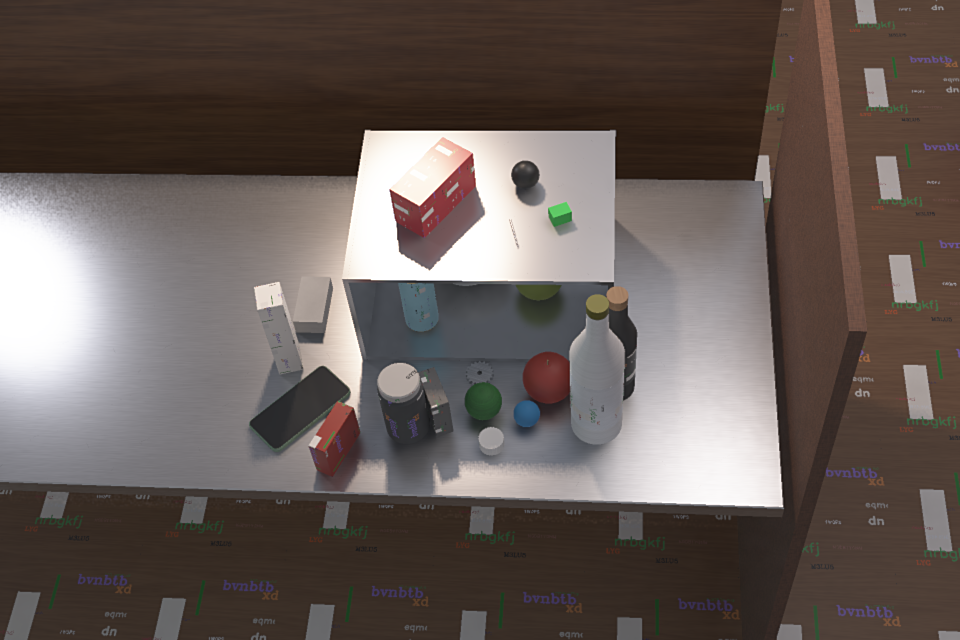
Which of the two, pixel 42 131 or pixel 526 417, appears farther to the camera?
pixel 42 131

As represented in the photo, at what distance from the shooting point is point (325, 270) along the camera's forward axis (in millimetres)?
2187

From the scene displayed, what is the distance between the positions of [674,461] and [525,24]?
2.516 ft

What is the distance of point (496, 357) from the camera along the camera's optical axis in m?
2.054

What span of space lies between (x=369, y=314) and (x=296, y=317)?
0.116 meters

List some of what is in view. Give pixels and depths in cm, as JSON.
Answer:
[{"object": "ball", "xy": [525, 174], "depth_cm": 195.3}, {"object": "jar", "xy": [403, 403], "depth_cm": 189.2}]

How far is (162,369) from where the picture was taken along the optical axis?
2.094 m

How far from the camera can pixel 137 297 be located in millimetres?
2181

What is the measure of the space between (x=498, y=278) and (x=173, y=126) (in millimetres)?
869

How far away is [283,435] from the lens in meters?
1.998

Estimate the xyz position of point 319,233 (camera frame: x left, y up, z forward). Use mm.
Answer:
(270, 146, 2234)

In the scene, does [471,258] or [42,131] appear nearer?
[471,258]

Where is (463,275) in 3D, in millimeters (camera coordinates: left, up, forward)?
(24, 64, 1900)

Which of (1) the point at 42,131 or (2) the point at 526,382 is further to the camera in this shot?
(1) the point at 42,131

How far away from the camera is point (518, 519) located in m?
2.780

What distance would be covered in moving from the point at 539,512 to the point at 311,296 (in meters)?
0.890

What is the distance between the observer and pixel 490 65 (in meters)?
2.270

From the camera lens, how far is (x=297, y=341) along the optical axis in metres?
2.072
